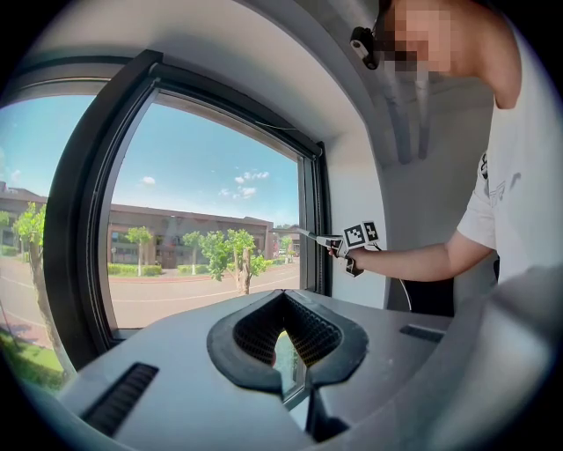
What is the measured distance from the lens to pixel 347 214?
1.974ft

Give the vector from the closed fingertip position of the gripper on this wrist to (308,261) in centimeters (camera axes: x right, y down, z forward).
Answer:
(13.2, 13.7, 56.0)

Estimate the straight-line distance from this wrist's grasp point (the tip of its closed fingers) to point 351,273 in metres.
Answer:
0.339

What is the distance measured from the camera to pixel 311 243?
67.1cm

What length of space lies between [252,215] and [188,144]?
0.320 metres

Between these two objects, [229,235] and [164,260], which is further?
[229,235]

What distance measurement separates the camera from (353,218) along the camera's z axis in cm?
58.1

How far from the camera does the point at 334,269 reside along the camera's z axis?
62.8 cm

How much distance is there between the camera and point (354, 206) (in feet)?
1.898

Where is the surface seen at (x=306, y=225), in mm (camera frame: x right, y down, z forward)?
(134, 7, 699)

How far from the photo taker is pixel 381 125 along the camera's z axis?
0.723 meters

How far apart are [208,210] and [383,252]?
1.752 ft

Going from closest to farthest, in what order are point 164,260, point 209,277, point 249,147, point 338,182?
1. point 164,260
2. point 209,277
3. point 249,147
4. point 338,182

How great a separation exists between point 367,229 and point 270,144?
20.19 inches

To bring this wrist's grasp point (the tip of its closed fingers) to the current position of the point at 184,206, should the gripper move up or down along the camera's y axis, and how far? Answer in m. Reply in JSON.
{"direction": "up", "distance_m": 0.105}

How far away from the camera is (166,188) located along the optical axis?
0.968 ft

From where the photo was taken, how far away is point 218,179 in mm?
398

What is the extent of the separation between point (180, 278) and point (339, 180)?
0.779 meters

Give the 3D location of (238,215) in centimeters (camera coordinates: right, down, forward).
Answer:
(-14.6, -3.1, 44.3)

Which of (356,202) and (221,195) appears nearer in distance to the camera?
(221,195)

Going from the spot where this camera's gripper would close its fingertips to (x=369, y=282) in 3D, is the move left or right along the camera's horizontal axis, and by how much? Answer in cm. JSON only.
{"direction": "right", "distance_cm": 37.5}

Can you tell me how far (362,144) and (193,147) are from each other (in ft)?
2.405

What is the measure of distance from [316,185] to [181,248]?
65.3 centimetres

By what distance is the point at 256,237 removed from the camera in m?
0.490

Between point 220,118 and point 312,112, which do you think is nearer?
point 220,118

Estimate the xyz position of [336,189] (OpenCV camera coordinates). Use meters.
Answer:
(0.288, -0.182, 0.655)

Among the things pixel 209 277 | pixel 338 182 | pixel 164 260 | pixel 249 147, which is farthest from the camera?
pixel 338 182
